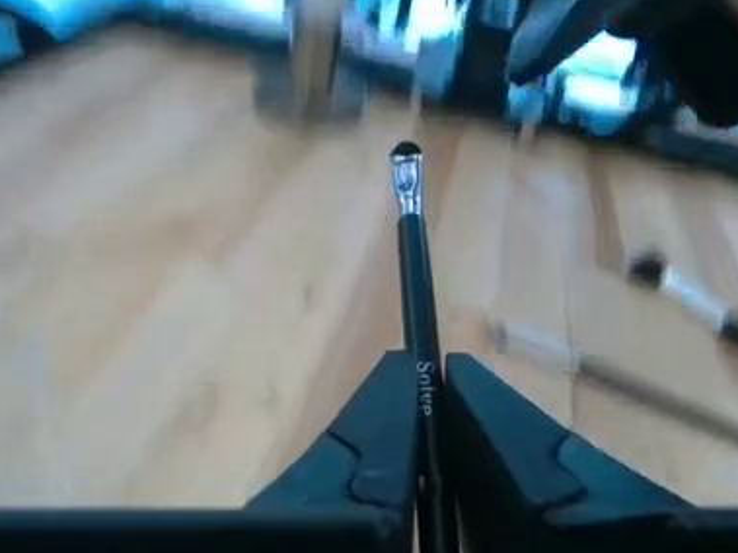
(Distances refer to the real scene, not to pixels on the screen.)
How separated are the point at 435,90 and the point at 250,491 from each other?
1.520 ft

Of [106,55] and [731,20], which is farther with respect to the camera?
[106,55]

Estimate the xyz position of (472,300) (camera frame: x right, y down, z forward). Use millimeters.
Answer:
(61, 14, 374)

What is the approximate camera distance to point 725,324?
15.19 inches

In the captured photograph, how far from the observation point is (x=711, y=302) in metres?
0.400

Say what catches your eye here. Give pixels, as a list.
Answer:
- slim brush (411,269)

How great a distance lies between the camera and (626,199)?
0.519 meters

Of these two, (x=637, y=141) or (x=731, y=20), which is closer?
(x=731, y=20)

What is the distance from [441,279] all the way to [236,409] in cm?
15.7

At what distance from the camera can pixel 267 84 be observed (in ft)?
1.815

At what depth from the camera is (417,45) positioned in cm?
64.3

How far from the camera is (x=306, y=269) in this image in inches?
14.68

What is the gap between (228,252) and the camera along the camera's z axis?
0.373 metres

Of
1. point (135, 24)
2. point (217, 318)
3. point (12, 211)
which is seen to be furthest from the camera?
point (135, 24)

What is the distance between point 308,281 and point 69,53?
37.8 cm

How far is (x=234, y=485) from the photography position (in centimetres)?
25.2

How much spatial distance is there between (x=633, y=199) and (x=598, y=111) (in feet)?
0.405

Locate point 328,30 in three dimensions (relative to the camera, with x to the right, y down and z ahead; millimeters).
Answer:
(-33, -201, 514)
